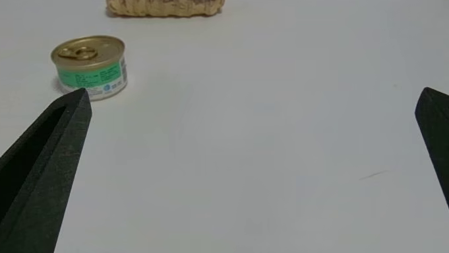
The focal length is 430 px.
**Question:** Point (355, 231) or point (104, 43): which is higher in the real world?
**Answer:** Point (104, 43) is higher.

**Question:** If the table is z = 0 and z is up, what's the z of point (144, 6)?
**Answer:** It's 0.7 in up.

